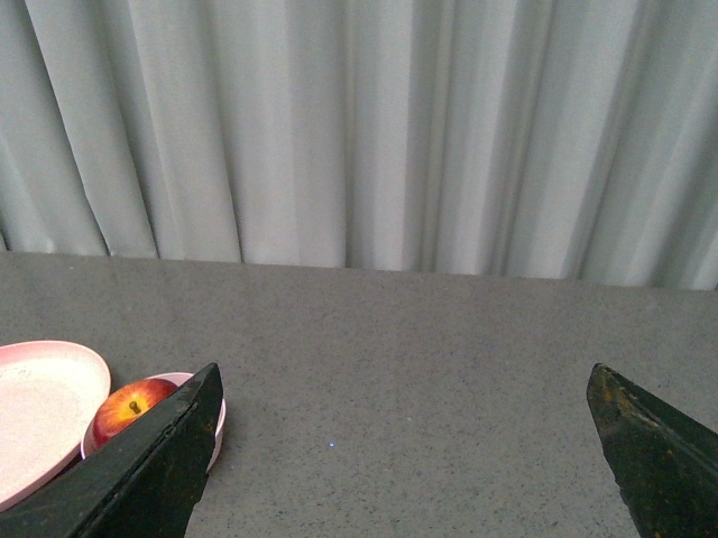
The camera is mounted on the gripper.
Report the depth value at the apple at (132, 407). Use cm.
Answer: 36.7 centimeters.
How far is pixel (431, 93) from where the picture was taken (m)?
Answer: 0.621 meters.
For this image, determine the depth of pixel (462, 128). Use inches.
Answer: 25.3 inches.
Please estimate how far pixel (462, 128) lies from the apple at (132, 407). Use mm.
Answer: 540 millimeters.
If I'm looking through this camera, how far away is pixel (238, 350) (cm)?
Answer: 55.7 centimeters.
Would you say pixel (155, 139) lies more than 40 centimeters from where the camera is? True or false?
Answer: True.
